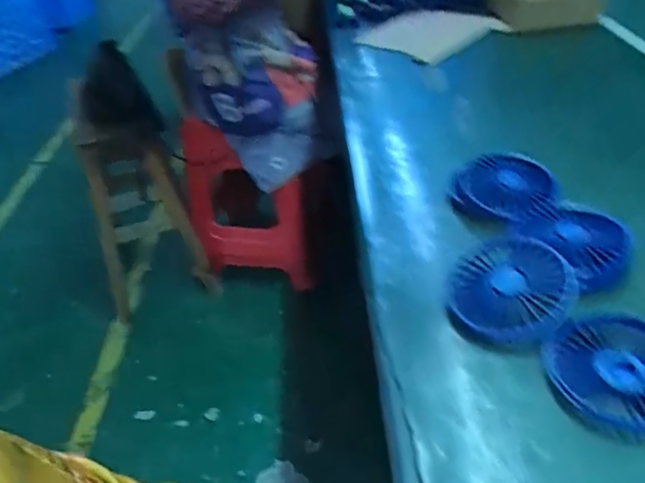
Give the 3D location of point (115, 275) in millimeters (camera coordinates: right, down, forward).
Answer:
(-516, 84, 1381)

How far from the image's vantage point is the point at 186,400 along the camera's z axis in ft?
4.548

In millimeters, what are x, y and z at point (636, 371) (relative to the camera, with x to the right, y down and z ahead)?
(200, 83, 353)

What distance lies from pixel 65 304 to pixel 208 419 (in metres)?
0.585

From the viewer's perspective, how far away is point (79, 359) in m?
1.508

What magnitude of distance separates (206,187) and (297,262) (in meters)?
0.328

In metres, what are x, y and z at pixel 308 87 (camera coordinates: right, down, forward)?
(-0.032, -0.343, 1.233)

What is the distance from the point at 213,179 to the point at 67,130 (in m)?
0.380

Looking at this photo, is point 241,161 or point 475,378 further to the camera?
point 241,161

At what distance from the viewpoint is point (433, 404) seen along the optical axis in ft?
1.207

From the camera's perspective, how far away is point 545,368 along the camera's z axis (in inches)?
14.45

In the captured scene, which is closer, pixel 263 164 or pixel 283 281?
pixel 263 164

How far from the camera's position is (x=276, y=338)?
1.371 metres

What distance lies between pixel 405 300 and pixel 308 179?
2.912 feet

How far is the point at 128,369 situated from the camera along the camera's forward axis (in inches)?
55.46

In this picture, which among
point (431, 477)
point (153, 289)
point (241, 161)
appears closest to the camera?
point (431, 477)

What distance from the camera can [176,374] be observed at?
139.7 centimetres

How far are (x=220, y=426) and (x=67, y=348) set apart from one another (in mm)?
583

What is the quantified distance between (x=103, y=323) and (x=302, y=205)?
24.18 inches

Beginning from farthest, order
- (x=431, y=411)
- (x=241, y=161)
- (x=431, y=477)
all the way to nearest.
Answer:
1. (x=241, y=161)
2. (x=431, y=411)
3. (x=431, y=477)

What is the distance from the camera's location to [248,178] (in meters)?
1.244

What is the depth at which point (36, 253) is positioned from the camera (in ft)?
4.900

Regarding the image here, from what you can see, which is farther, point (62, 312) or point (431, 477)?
point (62, 312)
